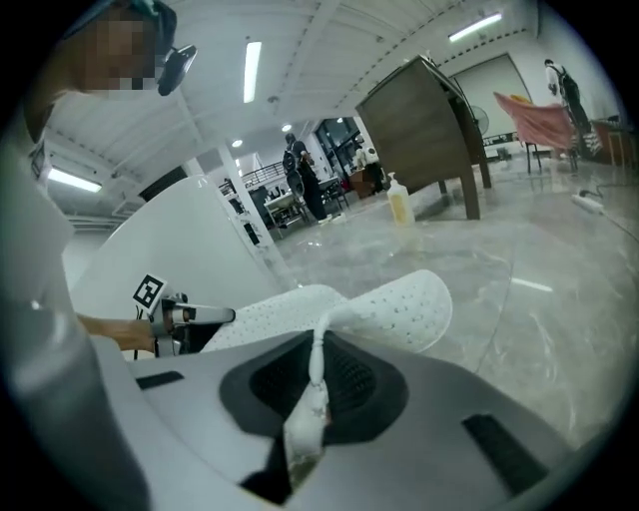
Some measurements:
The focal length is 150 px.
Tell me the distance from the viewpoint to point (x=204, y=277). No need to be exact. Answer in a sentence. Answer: The depth of point (x=204, y=277) is 40 cm.
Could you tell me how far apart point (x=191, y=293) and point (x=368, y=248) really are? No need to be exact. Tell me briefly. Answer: Straight-line distance, point (x=191, y=293) to point (x=368, y=248): 77 cm.
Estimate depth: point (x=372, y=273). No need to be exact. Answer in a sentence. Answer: The z-distance from the camera to point (x=372, y=273) is 52 cm.
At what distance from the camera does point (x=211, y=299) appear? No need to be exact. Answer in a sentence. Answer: From the viewpoint of this photo, point (x=211, y=299) is 42 cm away.
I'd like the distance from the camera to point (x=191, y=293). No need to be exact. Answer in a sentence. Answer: Point (x=191, y=293) lies at roughly 38 cm from the camera.
